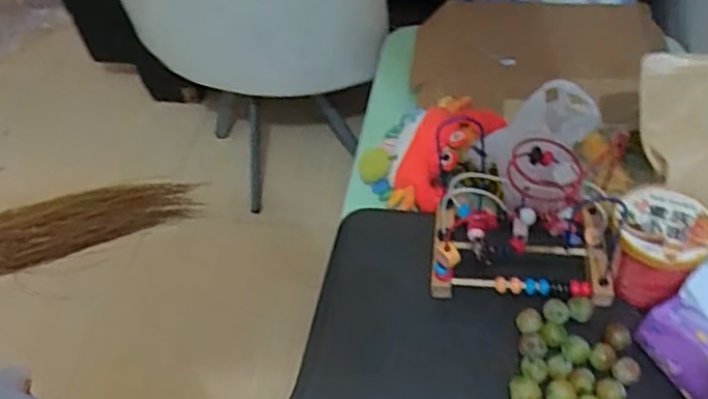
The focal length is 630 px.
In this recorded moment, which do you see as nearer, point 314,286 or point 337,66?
point 337,66

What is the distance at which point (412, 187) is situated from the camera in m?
0.946

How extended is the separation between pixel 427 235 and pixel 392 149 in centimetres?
21.1

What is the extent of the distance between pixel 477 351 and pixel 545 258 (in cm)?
17.3

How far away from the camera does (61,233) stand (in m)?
0.554

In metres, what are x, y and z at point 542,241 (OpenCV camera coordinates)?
(0.254, 0.057, 0.834)

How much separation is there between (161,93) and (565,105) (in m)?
1.343

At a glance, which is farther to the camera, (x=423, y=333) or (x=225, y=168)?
(x=225, y=168)

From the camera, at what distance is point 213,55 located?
136.7 cm

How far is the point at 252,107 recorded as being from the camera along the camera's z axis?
1722 mm

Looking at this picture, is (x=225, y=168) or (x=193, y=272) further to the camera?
(x=225, y=168)

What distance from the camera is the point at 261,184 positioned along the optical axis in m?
1.663

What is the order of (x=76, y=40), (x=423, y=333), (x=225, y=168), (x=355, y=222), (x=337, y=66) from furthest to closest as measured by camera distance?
(x=76, y=40) → (x=225, y=168) → (x=337, y=66) → (x=355, y=222) → (x=423, y=333)

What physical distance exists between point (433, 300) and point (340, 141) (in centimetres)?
94.4

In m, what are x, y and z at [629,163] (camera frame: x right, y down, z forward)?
(0.477, -0.063, 1.068)

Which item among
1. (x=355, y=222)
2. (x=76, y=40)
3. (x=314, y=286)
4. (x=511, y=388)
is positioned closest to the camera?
(x=511, y=388)

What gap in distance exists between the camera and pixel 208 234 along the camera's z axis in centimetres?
163.5

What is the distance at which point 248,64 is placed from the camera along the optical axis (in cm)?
136.6

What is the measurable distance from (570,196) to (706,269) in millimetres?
168

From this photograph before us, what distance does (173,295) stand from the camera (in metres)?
1.553

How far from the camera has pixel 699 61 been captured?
80.0 centimetres

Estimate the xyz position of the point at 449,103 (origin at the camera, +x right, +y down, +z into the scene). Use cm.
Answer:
(16.0, -16.1, 105.1)

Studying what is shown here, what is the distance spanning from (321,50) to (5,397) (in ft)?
3.042
